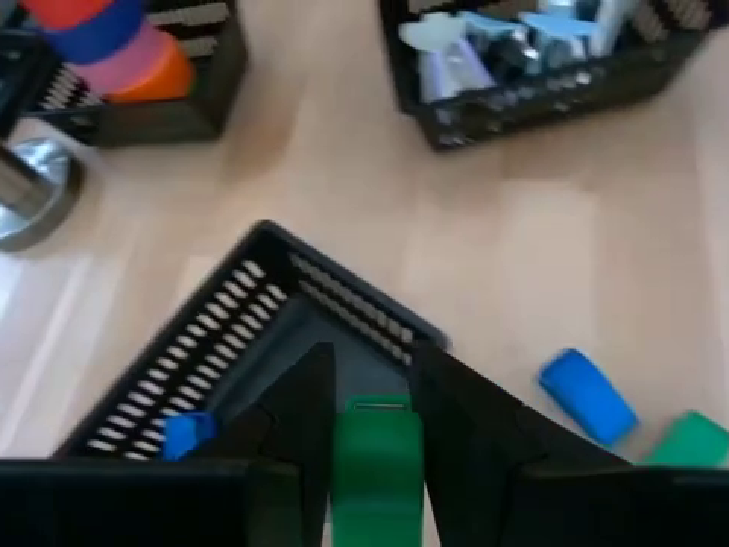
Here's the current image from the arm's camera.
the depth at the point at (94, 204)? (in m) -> about 0.356 metres
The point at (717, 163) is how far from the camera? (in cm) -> about 26.3 centimetres
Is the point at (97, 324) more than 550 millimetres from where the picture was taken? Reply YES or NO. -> NO
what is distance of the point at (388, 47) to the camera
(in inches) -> about 11.0 inches
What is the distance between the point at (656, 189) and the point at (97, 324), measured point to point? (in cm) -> about 33.4 centimetres
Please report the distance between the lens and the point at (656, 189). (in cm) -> about 26.4 centimetres
